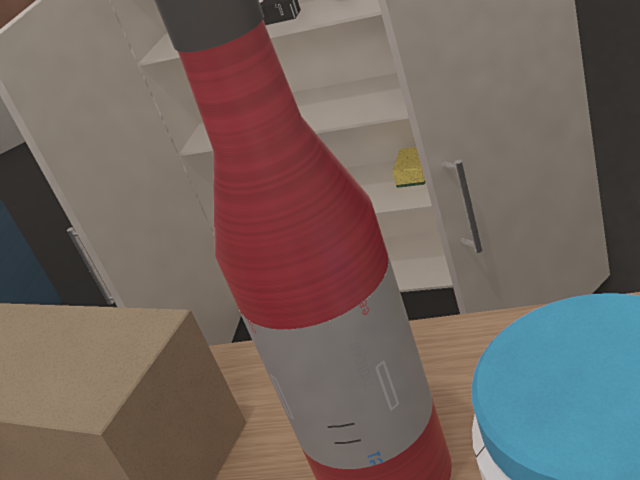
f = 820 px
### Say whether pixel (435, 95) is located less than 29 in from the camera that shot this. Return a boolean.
false

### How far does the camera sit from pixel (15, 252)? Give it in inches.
77.3 in

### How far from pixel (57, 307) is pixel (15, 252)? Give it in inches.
65.3 in

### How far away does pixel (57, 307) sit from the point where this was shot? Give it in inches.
16.4 in

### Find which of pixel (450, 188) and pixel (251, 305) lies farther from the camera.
pixel (450, 188)

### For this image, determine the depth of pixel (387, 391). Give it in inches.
12.1 in

